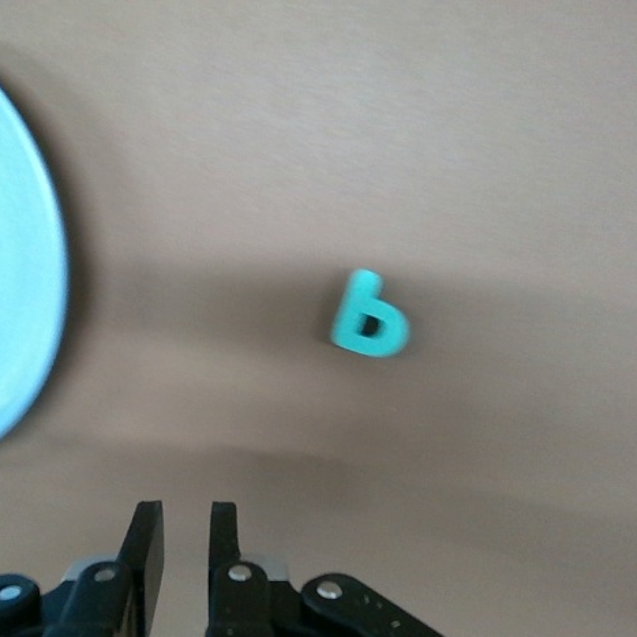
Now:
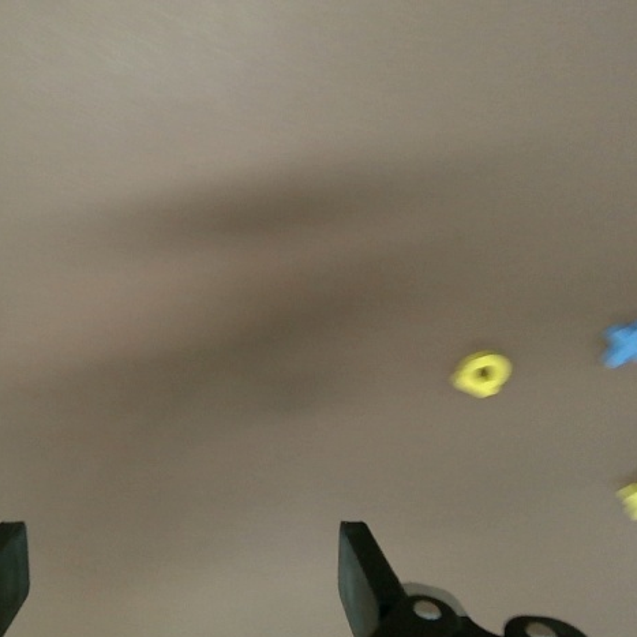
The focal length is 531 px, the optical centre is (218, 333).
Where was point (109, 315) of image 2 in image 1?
[283, 451]
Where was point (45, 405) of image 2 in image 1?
hidden
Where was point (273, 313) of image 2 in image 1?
[492, 538]
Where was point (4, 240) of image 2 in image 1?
[202, 312]
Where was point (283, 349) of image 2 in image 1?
[480, 586]
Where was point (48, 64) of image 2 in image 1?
[366, 134]
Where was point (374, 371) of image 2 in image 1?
out of view
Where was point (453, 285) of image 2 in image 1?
out of view
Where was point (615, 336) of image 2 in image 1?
out of view
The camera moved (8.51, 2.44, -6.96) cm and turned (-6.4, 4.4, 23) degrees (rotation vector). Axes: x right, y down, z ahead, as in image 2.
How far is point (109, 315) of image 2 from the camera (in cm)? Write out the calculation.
Same point in image 1: (283, 451)
Lens distortion: small
Without the rotation = (283, 451) rotated by (6.4, -4.4, -23) degrees = (271, 365)
Disparity in x = 271 − 109 = 162 px
Pixels from centre = 271 − 218 = 53 px
Depth = (focal length × move right − pixels from centre × move ahead) ÷ disparity = (531 × 8.51 − 53 × (-6.96)) ÷ 162 = (4518.81 − (-368.88)) ÷ 162 = 4887.69 ÷ 162 = 30.2 cm
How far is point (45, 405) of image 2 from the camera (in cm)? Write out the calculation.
Same point in image 1: hidden, so can't triangulate
Estimated depth ≈ 32.3 cm
